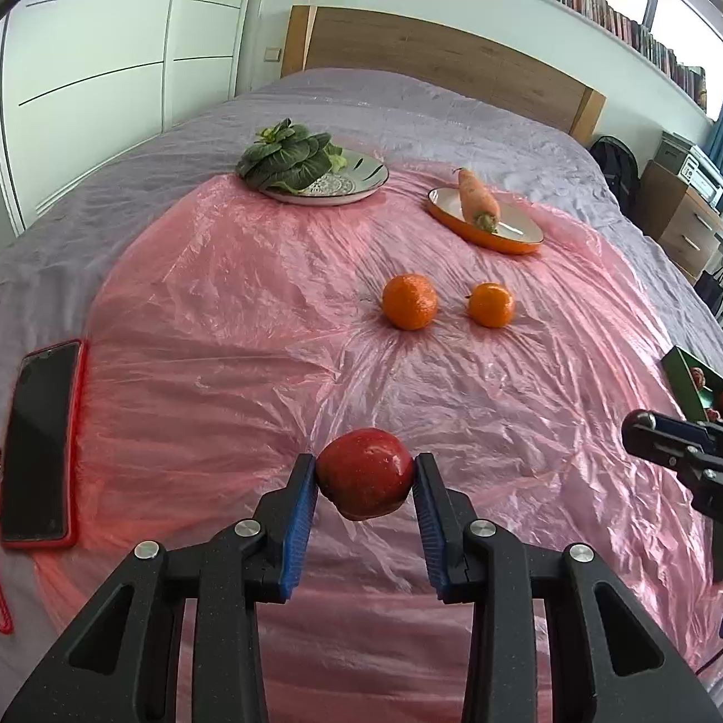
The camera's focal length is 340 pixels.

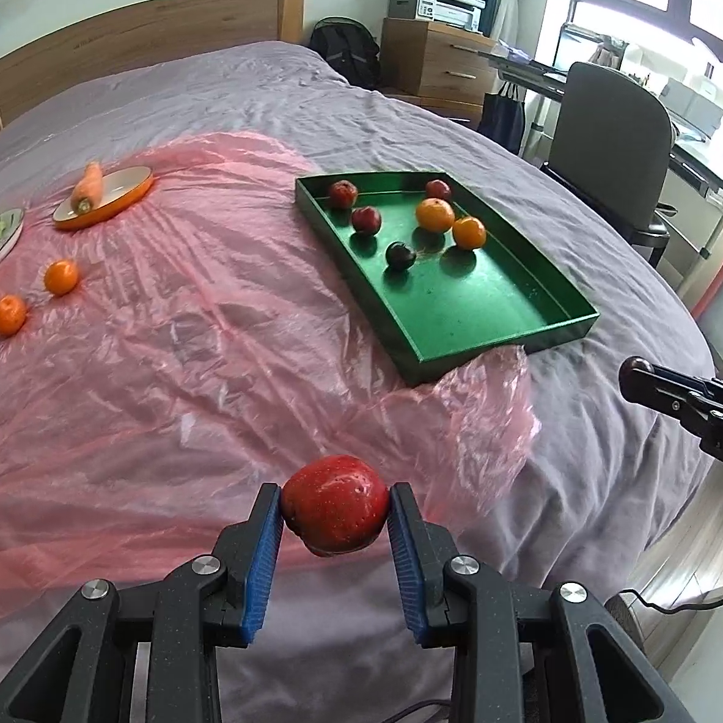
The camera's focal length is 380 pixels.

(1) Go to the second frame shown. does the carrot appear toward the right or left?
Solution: left
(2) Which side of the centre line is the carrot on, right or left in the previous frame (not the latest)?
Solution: right
